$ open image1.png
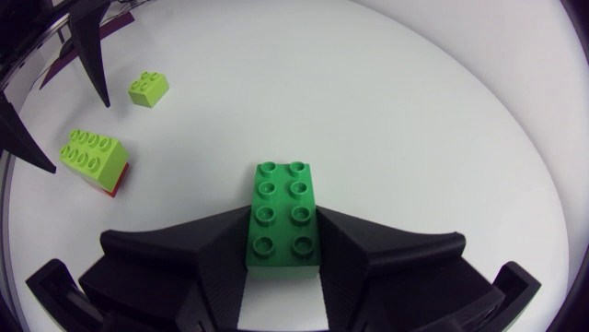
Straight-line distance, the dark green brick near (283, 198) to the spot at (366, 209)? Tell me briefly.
Straight line: 2.4 inches.
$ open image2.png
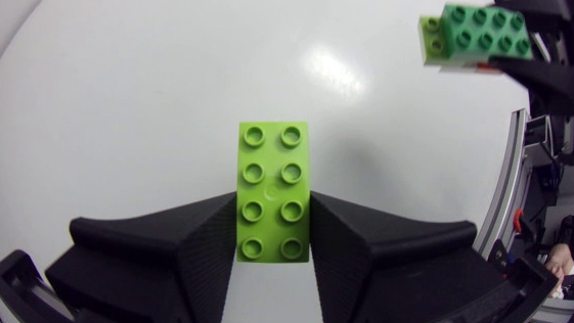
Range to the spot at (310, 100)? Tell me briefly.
About 9.0 inches from the camera.
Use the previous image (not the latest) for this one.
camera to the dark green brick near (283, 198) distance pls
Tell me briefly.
Approximately 4.3 inches.
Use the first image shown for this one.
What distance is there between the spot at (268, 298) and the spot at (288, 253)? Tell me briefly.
I get 1.6 inches.
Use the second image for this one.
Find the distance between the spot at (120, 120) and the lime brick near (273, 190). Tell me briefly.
The distance is about 7.9 inches.
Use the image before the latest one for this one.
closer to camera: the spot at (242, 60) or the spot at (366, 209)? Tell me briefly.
The spot at (366, 209), I think.
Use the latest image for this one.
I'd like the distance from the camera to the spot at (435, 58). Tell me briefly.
Looks like 4.5 inches.
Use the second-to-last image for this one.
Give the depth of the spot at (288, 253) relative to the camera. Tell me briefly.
I'd estimate 3.3 inches.
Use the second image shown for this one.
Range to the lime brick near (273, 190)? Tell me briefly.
Somewhere near 3.8 inches.
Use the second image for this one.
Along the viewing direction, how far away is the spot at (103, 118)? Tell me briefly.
Maybe 7.5 inches.
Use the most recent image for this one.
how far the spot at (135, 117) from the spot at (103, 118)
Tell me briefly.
My estimate is 1.7 inches.
